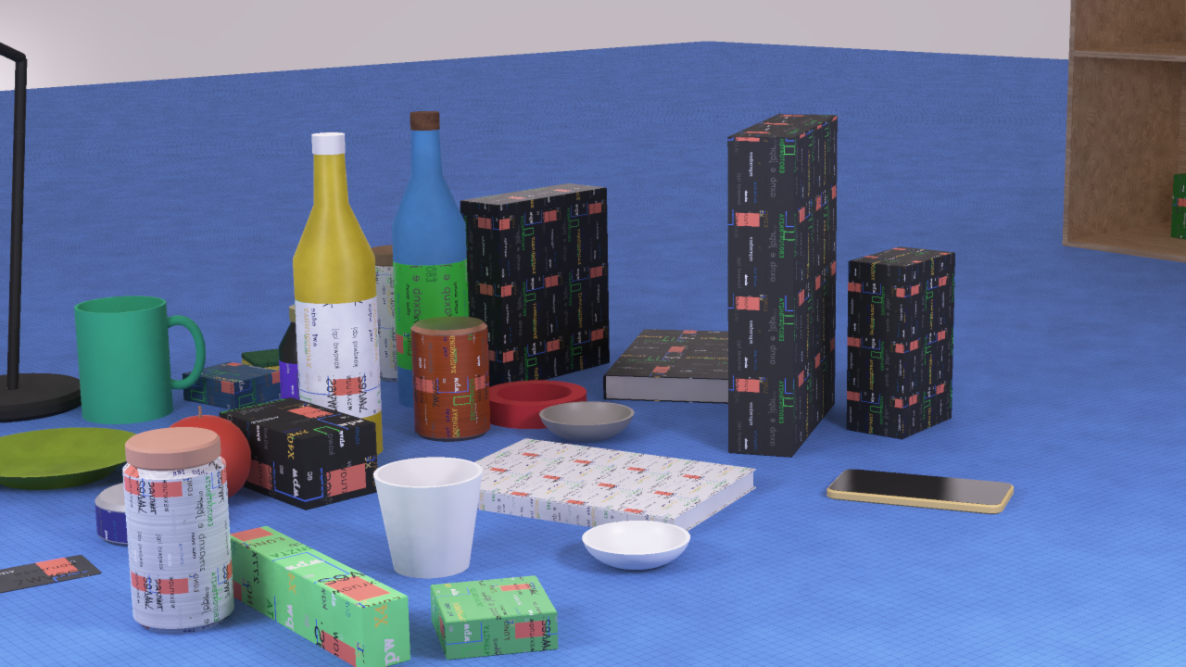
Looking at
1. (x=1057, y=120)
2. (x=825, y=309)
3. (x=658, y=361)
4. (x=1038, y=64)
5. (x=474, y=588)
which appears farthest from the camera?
(x=1038, y=64)

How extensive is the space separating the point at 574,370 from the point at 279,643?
32.68 inches

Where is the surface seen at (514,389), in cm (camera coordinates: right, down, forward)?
(-8.0, 5.7, 196.2)

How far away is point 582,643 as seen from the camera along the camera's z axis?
1.321 m

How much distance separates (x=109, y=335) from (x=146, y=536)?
0.618m

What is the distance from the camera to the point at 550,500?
1590 mm

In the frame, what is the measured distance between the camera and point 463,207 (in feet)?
6.679

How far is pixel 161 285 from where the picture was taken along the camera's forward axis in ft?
8.795

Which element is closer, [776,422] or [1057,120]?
[776,422]

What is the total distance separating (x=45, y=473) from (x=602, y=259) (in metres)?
0.672

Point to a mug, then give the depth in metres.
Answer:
(129,358), 1.920 metres

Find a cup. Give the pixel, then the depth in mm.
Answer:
[429, 513], 1438 mm

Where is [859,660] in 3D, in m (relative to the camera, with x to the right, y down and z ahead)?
(0.178, 0.219, 1.281)

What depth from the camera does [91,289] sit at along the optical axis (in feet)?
8.735

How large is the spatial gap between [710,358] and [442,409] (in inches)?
13.88

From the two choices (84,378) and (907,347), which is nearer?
(907,347)

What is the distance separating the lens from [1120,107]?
290.4cm

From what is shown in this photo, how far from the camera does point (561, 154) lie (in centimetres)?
413.1

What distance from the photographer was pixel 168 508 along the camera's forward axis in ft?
4.352
